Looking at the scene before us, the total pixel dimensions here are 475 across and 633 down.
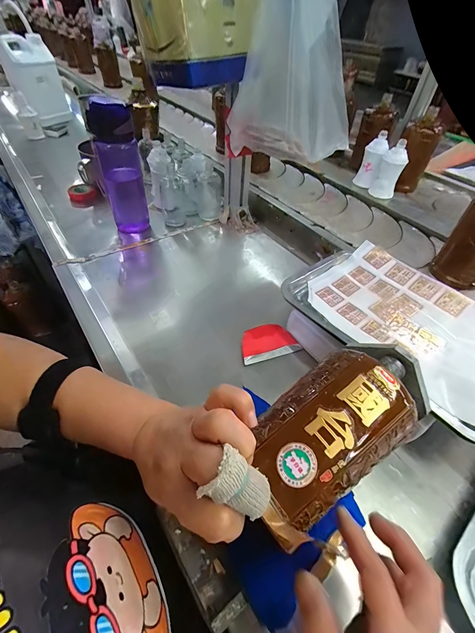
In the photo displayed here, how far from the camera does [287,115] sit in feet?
1.441

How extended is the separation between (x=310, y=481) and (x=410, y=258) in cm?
53.1

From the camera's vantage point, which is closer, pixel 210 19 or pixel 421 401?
pixel 421 401

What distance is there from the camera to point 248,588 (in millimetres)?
221

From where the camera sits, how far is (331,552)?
226 mm

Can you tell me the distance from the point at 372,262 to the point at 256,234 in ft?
0.858

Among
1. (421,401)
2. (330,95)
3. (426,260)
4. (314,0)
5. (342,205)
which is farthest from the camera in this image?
(342,205)

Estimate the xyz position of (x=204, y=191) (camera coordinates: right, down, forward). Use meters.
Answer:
(-0.080, -0.304, 0.685)

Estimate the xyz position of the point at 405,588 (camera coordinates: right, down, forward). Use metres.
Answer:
(0.109, 0.177, 0.182)

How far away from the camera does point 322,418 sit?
0.214 m

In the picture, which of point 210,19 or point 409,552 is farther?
point 210,19

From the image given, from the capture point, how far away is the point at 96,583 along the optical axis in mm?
183

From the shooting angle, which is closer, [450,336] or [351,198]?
[450,336]

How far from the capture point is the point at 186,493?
17.1 centimetres

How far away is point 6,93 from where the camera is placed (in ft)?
3.909

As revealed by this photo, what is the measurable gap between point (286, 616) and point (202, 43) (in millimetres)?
617

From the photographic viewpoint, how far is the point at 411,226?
634 mm

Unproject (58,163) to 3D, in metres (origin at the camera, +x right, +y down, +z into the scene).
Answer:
(-0.679, -0.579, 1.064)

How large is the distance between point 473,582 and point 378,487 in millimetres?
96

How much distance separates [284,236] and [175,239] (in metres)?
0.255

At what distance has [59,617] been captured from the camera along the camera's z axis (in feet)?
0.506

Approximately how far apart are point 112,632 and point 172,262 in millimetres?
610

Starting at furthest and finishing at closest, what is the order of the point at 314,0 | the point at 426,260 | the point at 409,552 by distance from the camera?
the point at 426,260 > the point at 314,0 > the point at 409,552
